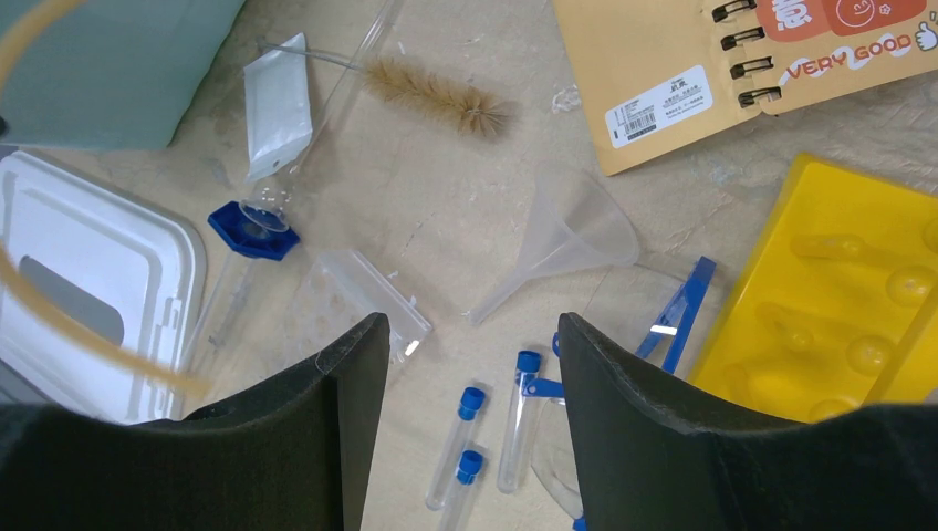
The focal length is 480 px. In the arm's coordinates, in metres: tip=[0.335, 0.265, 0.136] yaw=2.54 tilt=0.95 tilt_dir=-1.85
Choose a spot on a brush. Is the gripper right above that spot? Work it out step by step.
Brush: pixel (454, 104)
Going straight down, the gripper lands at: (568, 299)
Error right in the picture ≈ -0.065 m
Error up in the picture ≈ 0.112 m
Picture right, in the arm's axes = (cos(yaw), sin(yaw)) = (cos(2.54), sin(2.54)) = (-0.824, 0.566)
Picture up, in the arm's axes = (-sin(yaw), cos(yaw)) = (-0.566, -0.824)
Move = error right · picture right + error up · picture up = -0.065 · (-0.824, 0.566) + 0.112 · (-0.566, -0.824) = (-0.010, -0.129) m
New position = tip + move = (0.335, 0.265) + (-0.010, -0.129) = (0.325, 0.136) m
Distance to move = √((-0.010)² + (-0.129)²) = 0.129 m
Lined up (within 0.02 m)? 0.129 ≥ 0.02, so no
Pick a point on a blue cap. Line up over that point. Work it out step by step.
Blue cap: pixel (473, 395)
Going straight down, the gripper lands at: (568, 299)
Error right in the picture ≈ -0.053 m
Error up in the picture ≈ -0.057 m
Picture right, in the arm's axes = (cos(yaw), sin(yaw)) = (cos(2.54), sin(2.54)) = (-0.824, 0.566)
Picture up, in the arm's axes = (-sin(yaw), cos(yaw)) = (-0.566, -0.824)
Move = error right · picture right + error up · picture up = -0.053 · (-0.824, 0.566) + (-0.057) · (-0.566, -0.824) = (0.076, 0.017) m
New position = tip + move = (0.335, 0.265) + (0.076, 0.017) = (0.411, 0.282) m
Distance to move = √(0.076² + 0.017²) = 0.078 m
Lined up before the move (within 0.02 m)? 0.078 ≥ 0.02, so no
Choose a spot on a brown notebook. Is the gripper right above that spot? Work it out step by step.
Brown notebook: pixel (688, 65)
Going straight down, the gripper lands at: (568, 299)
Error right in the picture ≈ 0.062 m
Error up in the picture ≈ 0.107 m
Picture right, in the arm's axes = (cos(yaw), sin(yaw)) = (cos(2.54), sin(2.54)) = (-0.824, 0.566)
Picture up, in the arm's axes = (-sin(yaw), cos(yaw)) = (-0.566, -0.824)
Move = error right · picture right + error up · picture up = 0.062 · (-0.824, 0.566) + 0.107 · (-0.566, -0.824) = (-0.112, -0.053) m
New position = tip + move = (0.335, 0.265) + (-0.112, -0.053) = (0.223, 0.212) m
Distance to move = √((-0.112)² + (-0.053)²) = 0.124 m
Lined up (within 0.02 m)? 0.124 ≥ 0.02, so no
